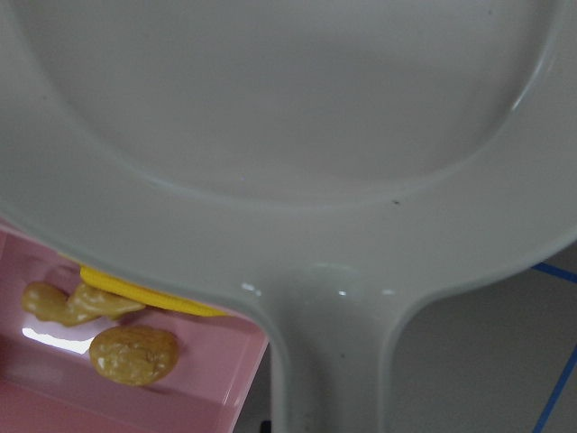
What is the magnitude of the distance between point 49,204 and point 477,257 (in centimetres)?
15.5

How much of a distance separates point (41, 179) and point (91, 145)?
2.4 cm

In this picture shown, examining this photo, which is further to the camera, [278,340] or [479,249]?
[479,249]

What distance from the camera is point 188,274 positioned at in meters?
0.149

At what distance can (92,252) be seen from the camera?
0.485 feet

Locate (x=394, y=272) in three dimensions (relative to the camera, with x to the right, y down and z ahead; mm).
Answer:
(38, 19, 151)

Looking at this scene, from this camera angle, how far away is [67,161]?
162 millimetres

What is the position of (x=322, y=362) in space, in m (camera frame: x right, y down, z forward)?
(0.010, 0.044, 0.129)

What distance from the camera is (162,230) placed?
6.30 inches

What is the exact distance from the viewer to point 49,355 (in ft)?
1.563

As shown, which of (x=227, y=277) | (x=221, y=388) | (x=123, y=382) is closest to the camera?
(x=227, y=277)

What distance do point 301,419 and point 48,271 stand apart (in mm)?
431

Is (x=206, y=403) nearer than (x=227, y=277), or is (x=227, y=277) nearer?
(x=227, y=277)

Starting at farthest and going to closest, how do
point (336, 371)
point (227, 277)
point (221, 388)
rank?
point (221, 388) → point (227, 277) → point (336, 371)

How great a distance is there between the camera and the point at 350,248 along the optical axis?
0.159 metres

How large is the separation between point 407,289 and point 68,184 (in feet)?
0.428

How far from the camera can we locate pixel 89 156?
16.8 cm

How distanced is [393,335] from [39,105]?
156mm

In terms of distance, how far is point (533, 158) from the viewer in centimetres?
16.1

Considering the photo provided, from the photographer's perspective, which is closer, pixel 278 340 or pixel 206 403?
pixel 278 340

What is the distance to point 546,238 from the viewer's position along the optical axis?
0.148 meters

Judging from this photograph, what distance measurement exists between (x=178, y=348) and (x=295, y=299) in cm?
37.0

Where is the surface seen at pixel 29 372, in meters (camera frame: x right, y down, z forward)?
(-0.299, 0.176, 0.480)
